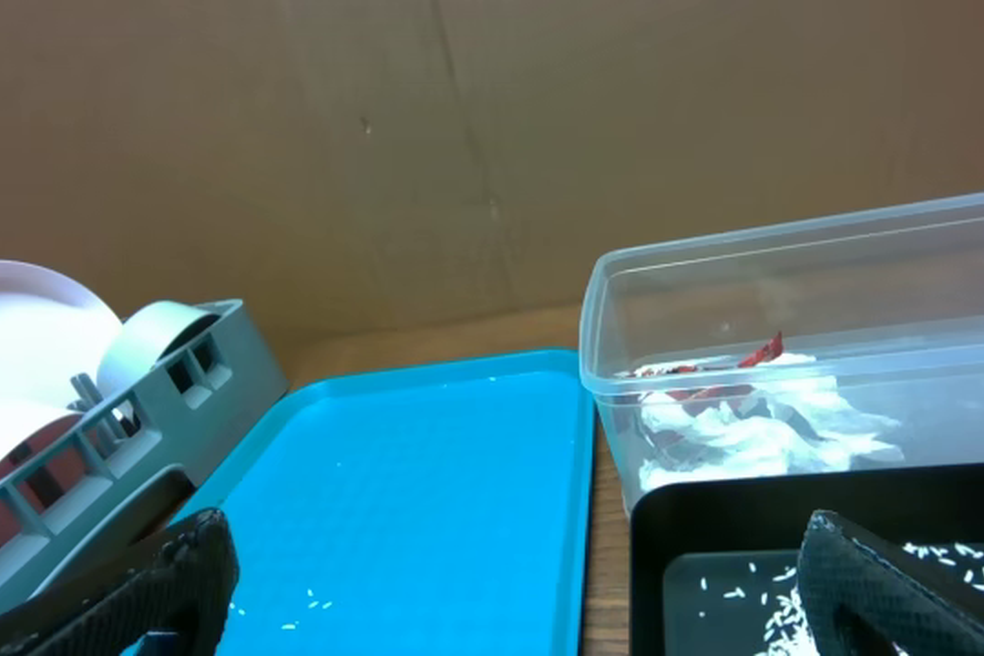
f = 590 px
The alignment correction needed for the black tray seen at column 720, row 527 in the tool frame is 4.1 in right and 5.8 in down.
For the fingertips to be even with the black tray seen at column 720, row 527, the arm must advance 6.3 in.
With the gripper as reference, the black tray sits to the right.
